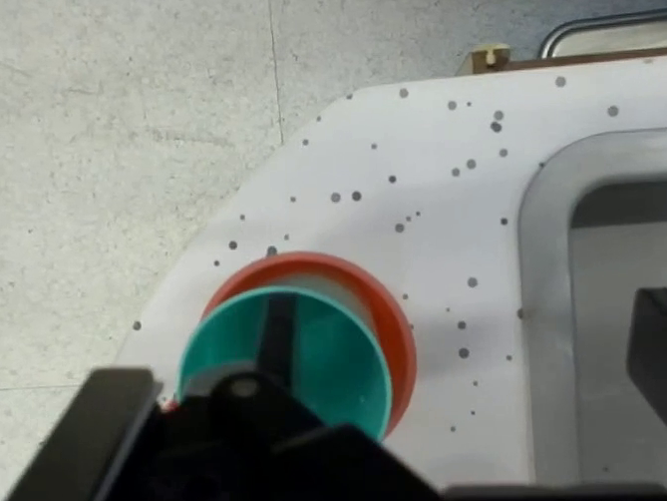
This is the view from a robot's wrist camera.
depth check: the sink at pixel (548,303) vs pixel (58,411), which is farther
Pixel (58,411).
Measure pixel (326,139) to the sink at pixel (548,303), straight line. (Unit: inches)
About 3.4 in.
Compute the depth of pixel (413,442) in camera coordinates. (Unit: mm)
About 240 mm.
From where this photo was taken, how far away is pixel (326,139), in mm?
About 229 mm.
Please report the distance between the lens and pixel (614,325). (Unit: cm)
About 27.1 cm.
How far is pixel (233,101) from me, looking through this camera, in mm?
About 769 mm.
